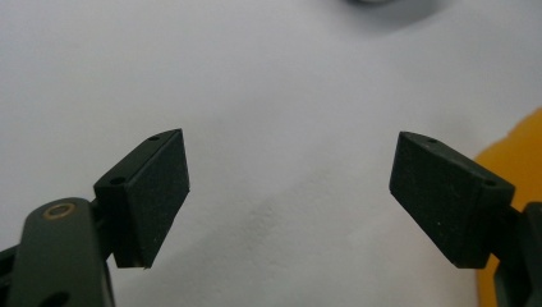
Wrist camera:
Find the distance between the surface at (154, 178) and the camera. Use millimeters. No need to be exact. The camera is 80 millimetres from the surface at (154, 178).
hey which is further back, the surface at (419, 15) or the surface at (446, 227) The surface at (419, 15) is deeper.
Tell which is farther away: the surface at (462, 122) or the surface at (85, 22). The surface at (85, 22) is the more distant one.
